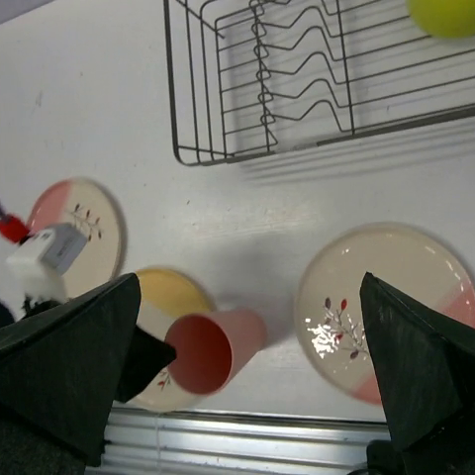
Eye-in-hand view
**Question:** In photo terms, if a rope tied to the plate seen at (x=400, y=254) is pulled rightwards, does the plate seen at (x=400, y=254) move toward the centre or away from the centre?
**Answer:** away from the centre

**Question:** Hand placement for shoving the pink cup away from the gripper: right or left side of it, from the camera's view?
**Answer:** right

**Question:** Which way, left or right, would I slide the gripper in a photo edit to move it away from the pink cup?
**Answer:** right

